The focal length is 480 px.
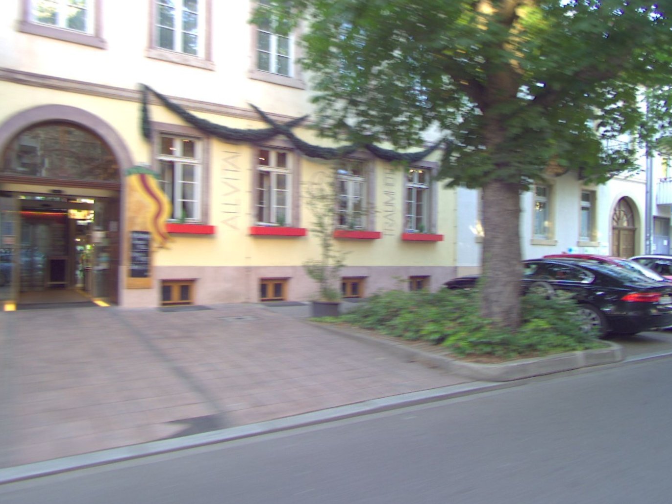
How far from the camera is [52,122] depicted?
911cm

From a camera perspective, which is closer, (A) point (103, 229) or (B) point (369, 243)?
(A) point (103, 229)

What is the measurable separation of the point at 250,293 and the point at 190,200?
254 centimetres

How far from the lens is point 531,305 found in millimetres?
7555

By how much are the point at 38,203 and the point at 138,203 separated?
5.82 meters

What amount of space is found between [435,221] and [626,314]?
676 centimetres

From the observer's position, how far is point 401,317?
7633 millimetres

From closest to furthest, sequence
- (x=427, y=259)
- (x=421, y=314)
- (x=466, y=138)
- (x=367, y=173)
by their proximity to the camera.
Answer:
(x=466, y=138) → (x=421, y=314) → (x=367, y=173) → (x=427, y=259)

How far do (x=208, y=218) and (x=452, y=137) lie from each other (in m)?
5.72

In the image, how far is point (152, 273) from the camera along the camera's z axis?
10.0 m

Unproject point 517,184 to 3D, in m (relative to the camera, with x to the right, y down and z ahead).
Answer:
(2.59, -0.93, 7.18)

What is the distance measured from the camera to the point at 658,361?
7.67 m

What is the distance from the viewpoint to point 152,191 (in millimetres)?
9937

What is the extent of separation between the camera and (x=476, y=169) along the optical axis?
6.96 m

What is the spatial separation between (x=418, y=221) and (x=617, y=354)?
727 centimetres

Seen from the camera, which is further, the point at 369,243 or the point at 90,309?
the point at 369,243

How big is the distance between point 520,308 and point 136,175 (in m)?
7.65

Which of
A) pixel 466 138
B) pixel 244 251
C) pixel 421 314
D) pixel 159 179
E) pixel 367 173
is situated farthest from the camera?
pixel 367 173

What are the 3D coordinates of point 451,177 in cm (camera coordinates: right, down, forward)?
(172, -108, 742)

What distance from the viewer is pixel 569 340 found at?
24.2 ft

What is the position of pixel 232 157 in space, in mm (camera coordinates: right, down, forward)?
(-2419, -2111, 11026)

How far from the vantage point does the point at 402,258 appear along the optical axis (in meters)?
14.2

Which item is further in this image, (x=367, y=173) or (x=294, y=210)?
(x=367, y=173)
